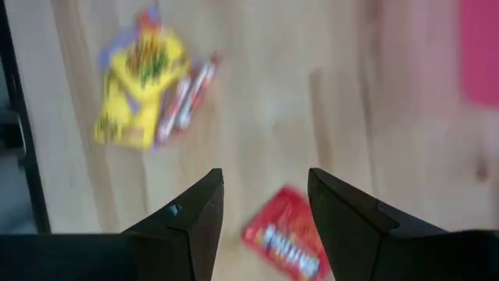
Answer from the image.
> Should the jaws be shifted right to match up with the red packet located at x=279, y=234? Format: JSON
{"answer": true}
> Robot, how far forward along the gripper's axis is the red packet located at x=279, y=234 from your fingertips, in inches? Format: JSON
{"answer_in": 3.7}
